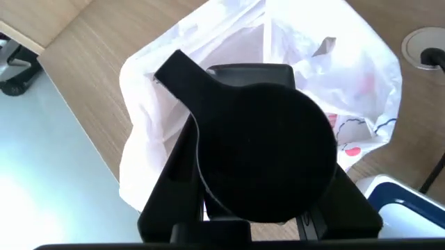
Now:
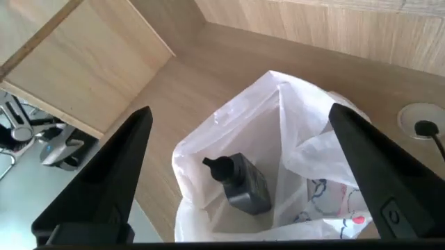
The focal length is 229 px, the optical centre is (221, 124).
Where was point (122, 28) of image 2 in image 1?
out of view
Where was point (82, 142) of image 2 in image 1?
[29, 64]
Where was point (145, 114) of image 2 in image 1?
on the gripper
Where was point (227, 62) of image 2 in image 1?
out of view
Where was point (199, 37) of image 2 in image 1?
out of view
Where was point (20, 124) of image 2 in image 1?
out of view
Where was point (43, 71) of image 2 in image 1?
out of view
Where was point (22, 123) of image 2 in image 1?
out of view
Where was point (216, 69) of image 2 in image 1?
out of view
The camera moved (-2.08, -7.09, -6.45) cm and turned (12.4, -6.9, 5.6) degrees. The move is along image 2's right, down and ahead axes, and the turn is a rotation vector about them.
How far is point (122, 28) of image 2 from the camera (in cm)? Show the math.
Match in image 1: out of view, so can't triangulate
Depth ≈ 53.9 cm
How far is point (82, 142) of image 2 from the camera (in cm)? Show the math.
Match in image 1: (29, 64)
Lens distortion: small
Corrected for the turn = (29, 64) rotated by (-12.4, 6.9, -5.6) degrees = (73, 133)
Shift in x = 73 - 82 = -9 px, too small to triangulate
Depth ≈ 170.9 cm
